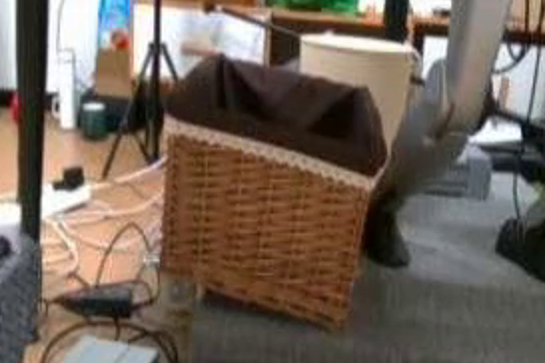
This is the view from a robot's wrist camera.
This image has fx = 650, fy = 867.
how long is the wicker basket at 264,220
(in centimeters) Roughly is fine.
I make the wicker basket at 264,220 about 29 centimeters.

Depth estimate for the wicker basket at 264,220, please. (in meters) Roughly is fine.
Around 0.94 meters.

